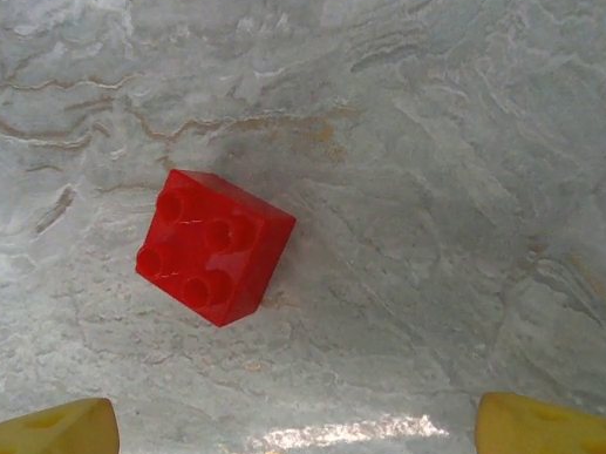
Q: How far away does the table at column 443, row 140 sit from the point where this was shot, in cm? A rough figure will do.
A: 11
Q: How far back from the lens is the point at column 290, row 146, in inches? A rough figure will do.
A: 5
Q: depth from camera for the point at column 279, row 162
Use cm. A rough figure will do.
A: 13
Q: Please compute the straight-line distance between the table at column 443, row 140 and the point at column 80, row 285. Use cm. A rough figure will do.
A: 13
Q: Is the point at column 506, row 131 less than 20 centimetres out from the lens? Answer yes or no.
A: Yes
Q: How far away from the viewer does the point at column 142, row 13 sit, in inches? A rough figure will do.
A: 6
